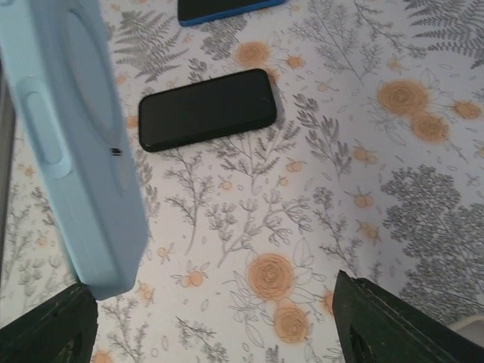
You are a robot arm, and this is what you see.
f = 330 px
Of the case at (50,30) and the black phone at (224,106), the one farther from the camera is the black phone.
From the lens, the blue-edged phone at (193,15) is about 42.9cm away.
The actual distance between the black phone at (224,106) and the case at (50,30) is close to 27.1cm.
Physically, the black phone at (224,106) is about 15.0cm in length.
